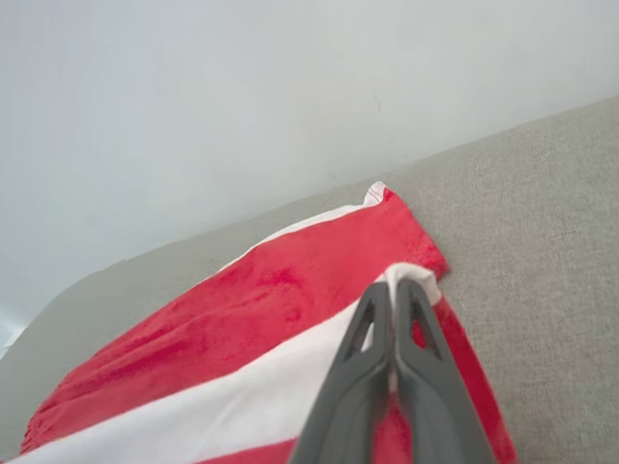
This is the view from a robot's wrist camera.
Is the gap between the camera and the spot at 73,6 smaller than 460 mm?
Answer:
nope
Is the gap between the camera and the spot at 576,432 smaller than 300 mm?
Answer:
yep
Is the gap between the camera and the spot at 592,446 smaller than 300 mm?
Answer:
yep
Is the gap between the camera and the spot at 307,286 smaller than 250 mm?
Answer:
nope
